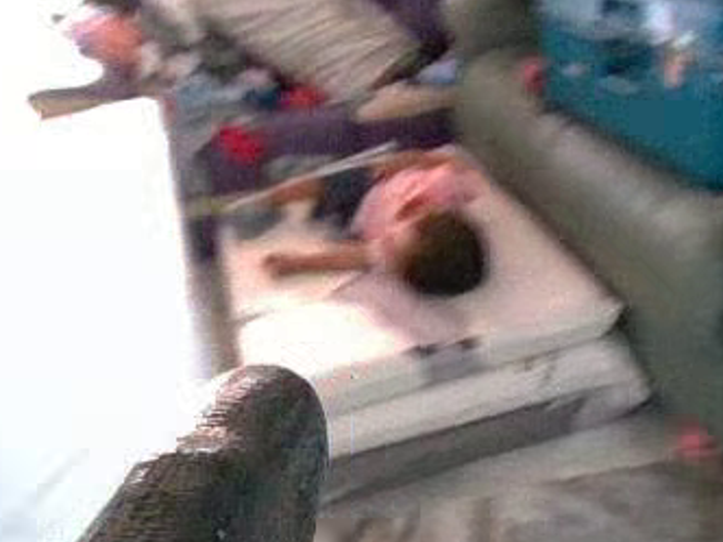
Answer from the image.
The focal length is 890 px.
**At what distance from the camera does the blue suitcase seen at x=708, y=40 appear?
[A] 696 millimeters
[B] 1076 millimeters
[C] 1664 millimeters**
[B]

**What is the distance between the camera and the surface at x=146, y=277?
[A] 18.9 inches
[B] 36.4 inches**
[A]

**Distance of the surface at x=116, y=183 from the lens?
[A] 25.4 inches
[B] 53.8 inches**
[A]

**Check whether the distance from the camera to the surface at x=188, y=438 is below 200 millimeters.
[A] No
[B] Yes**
[B]

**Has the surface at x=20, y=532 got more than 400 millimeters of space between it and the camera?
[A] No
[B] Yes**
[A]

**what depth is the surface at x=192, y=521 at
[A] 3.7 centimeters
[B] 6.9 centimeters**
[B]

